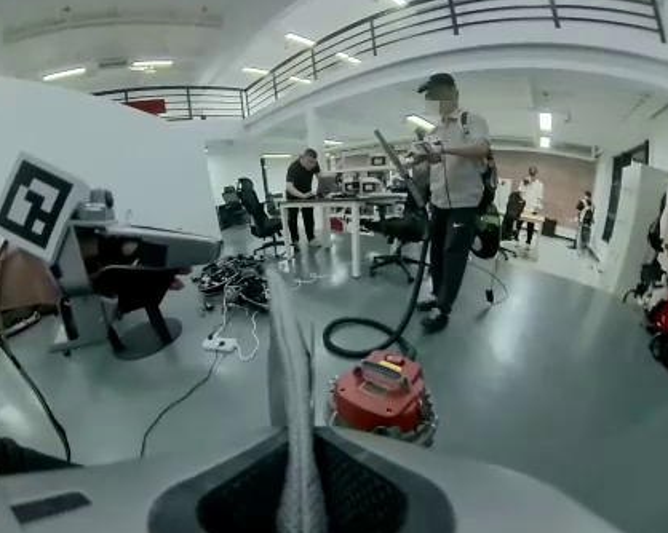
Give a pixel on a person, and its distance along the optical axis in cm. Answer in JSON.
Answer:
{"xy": [449, 206], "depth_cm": 146.7}

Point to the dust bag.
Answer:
(294, 430)

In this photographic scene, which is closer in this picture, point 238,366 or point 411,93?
point 238,366

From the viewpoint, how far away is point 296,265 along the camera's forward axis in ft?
9.60

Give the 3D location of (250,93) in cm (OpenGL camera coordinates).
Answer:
(-215.2, 487.5, -586.7)

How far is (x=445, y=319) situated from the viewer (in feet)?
5.23

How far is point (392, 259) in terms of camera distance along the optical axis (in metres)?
2.52

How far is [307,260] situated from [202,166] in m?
3.01

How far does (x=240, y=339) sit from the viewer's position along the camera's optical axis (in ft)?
4.85

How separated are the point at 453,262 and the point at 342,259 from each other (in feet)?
5.57

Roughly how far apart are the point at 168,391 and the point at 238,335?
0.60m

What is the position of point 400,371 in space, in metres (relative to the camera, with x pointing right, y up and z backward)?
(0.186, -0.278, -0.607)

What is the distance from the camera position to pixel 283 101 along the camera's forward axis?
15.569 ft

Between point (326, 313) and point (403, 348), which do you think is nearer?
point (403, 348)

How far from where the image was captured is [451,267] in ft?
4.94

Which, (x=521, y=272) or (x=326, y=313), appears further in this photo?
(x=521, y=272)

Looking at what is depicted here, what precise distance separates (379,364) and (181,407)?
1.02 m

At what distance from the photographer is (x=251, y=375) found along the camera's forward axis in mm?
1144

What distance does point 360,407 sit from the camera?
0.48 m
